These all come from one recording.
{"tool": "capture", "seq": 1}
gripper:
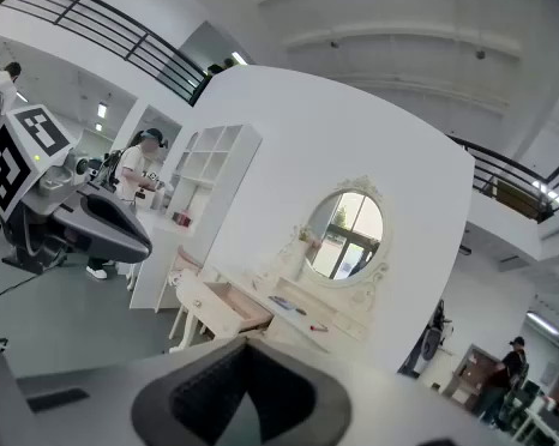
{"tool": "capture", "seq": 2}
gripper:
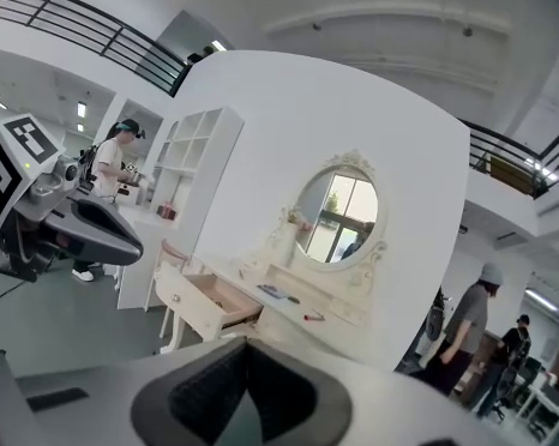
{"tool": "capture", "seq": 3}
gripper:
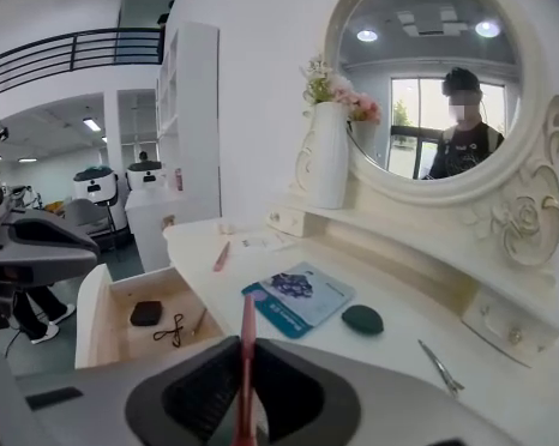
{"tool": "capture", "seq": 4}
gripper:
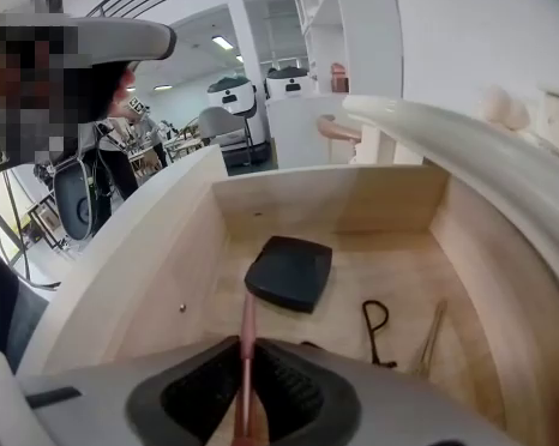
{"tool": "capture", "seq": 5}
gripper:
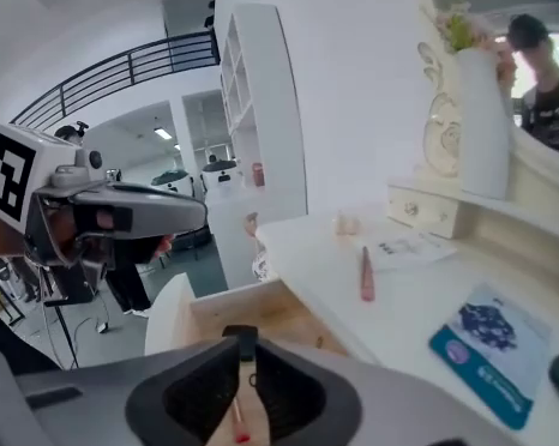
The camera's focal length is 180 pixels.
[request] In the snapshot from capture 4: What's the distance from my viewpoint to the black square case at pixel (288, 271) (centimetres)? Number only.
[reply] 16
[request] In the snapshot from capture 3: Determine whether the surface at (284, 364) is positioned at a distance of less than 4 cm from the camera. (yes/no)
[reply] No.
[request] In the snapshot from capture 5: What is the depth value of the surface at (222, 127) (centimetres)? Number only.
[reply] 327
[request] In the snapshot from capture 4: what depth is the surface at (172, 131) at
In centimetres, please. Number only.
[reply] 284
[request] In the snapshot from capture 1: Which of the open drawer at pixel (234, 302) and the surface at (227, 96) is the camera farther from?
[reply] surface at (227, 96)
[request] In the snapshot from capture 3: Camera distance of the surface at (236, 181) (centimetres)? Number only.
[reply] 99
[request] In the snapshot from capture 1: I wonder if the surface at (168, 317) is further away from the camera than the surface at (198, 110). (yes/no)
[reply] No.
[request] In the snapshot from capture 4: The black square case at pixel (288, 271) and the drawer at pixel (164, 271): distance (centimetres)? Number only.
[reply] 10
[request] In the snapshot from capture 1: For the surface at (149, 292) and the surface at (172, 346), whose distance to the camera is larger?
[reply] surface at (149, 292)
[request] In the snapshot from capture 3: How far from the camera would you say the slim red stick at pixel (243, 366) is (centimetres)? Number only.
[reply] 8
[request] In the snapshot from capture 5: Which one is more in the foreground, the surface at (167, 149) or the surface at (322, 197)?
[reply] surface at (322, 197)
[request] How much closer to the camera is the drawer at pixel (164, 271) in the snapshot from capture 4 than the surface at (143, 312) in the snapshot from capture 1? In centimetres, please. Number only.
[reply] 102
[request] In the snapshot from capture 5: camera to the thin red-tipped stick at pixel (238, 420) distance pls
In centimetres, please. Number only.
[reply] 15
